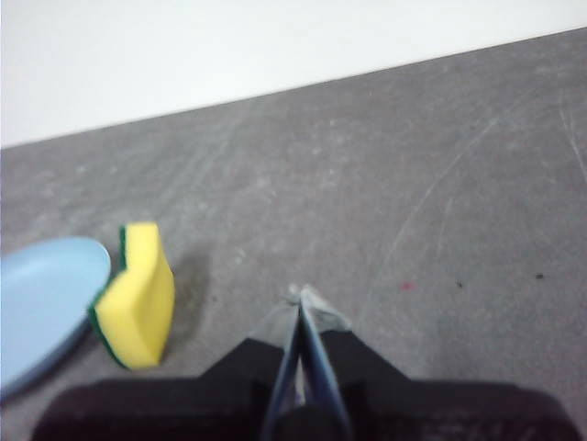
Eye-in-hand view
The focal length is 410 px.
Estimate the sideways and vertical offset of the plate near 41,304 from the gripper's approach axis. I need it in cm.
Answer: 24.4 centimeters left, then 14.5 centimeters down.
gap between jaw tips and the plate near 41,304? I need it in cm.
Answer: 36.1 centimeters.
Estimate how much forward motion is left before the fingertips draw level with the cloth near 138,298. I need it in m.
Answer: 0.131 meters.
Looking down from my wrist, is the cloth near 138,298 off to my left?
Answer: Yes.
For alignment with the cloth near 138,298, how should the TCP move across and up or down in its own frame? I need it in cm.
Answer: 11.1 centimeters left, then 8.1 centimeters down.
